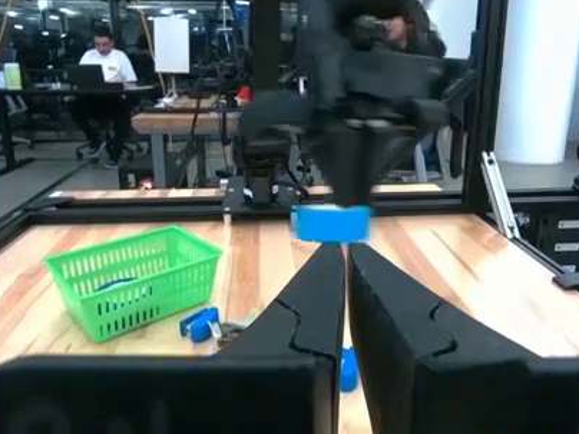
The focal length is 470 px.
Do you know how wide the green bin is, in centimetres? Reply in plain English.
roughly 15.4 cm
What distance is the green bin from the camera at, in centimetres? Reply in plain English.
Approximately 42.9 cm.
